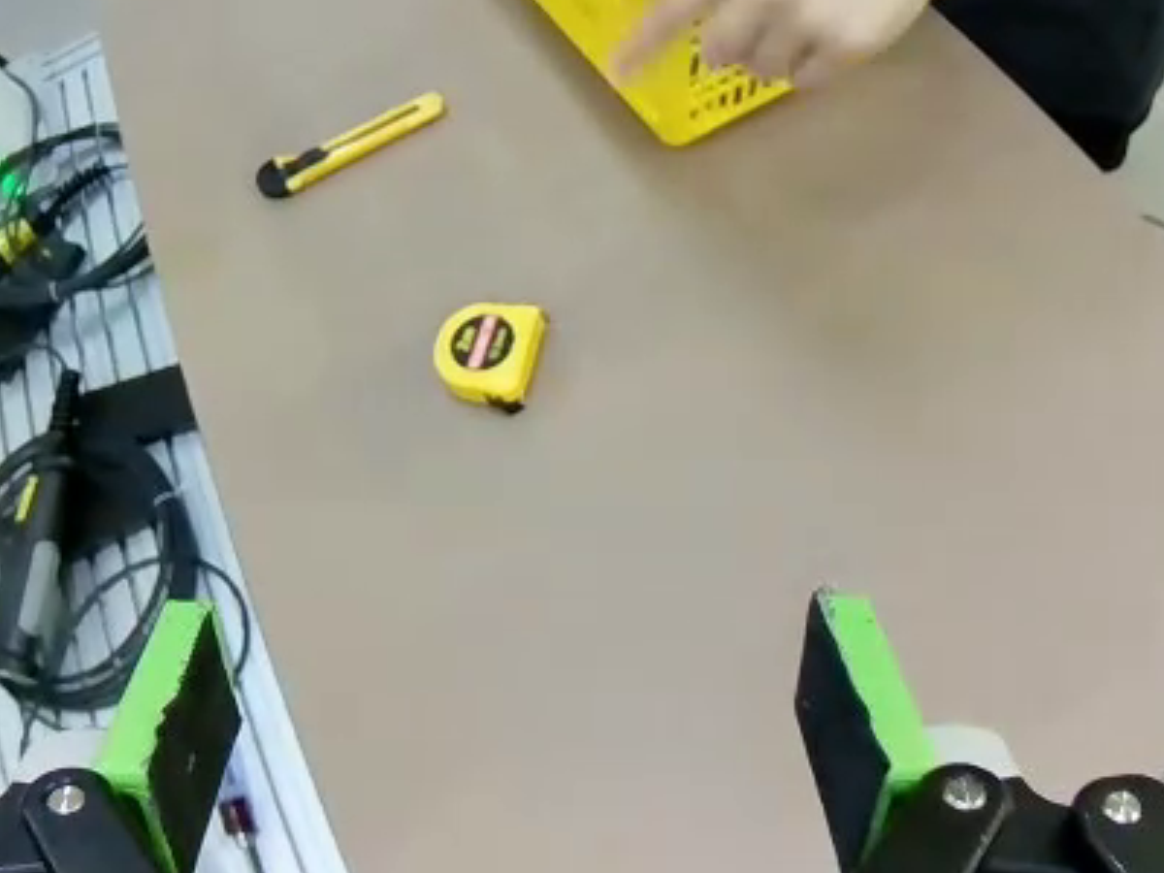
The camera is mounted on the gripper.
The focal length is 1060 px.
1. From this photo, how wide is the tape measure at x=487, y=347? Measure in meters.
0.058 meters
